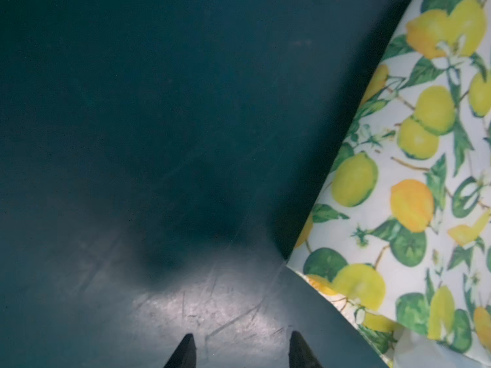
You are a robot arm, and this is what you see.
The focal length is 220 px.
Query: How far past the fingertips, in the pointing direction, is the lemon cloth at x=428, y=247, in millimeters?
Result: 26 mm.
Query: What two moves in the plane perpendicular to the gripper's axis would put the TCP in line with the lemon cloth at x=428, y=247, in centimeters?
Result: 9.3 cm to the right / 2.2 cm up.
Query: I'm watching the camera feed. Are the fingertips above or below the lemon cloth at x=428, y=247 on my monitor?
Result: Below.
